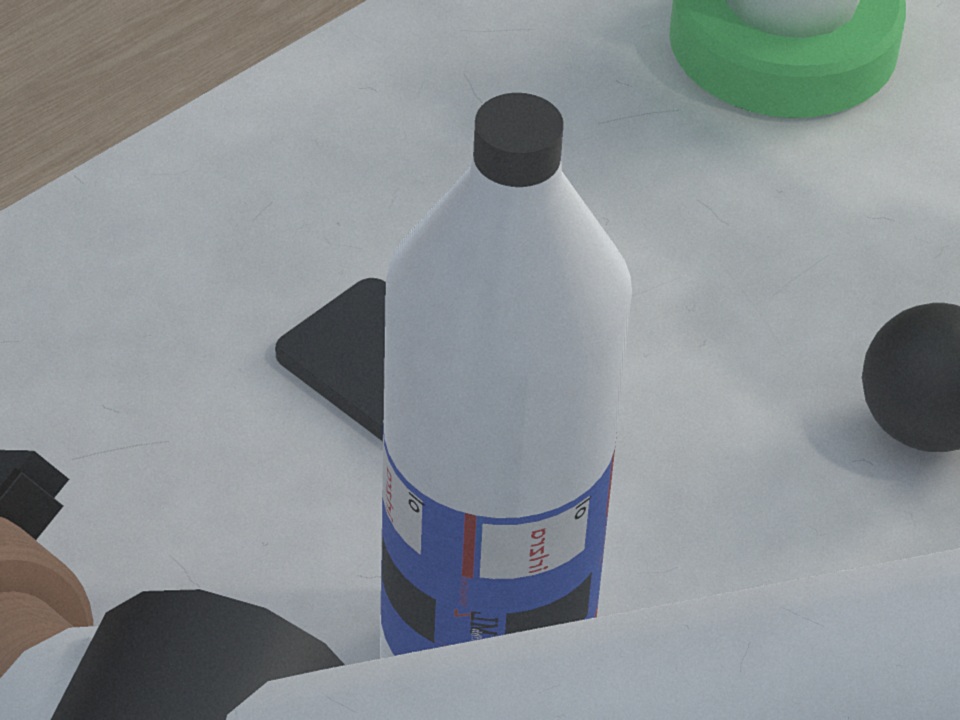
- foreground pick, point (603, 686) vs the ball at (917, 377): point (603, 686)
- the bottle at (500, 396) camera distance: 984mm
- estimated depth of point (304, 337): 1291mm
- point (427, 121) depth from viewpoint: 1405mm
